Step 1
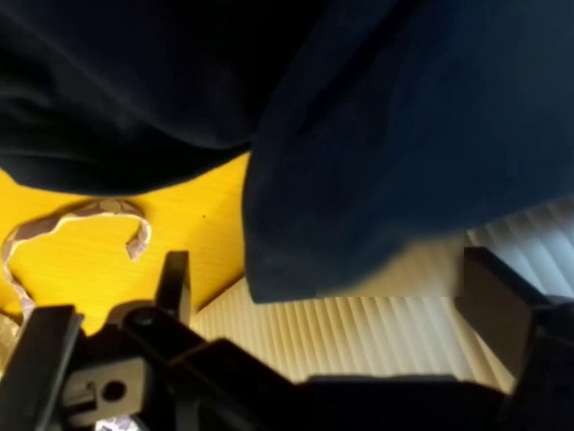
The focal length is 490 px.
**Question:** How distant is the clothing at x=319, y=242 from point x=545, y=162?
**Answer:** 5.5 centimetres.

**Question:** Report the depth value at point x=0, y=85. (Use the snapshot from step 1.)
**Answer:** 12.0 centimetres.

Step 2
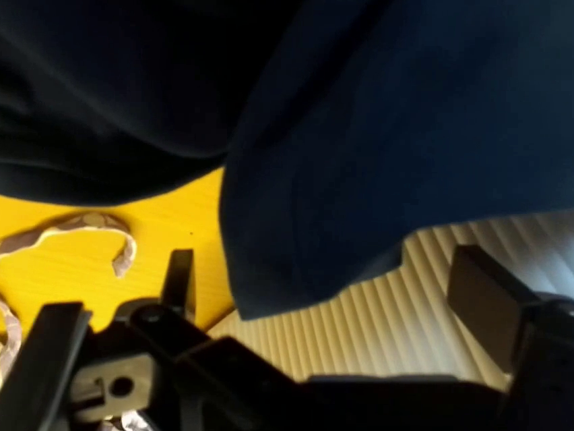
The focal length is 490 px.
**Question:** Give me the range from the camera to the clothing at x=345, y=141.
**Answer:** 10.6 centimetres.

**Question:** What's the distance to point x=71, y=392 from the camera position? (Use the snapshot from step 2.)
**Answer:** 9.2 centimetres.

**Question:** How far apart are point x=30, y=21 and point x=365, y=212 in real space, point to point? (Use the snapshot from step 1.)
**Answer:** 8.2 centimetres.

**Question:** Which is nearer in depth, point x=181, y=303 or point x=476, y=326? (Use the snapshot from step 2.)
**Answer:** Point x=181, y=303.

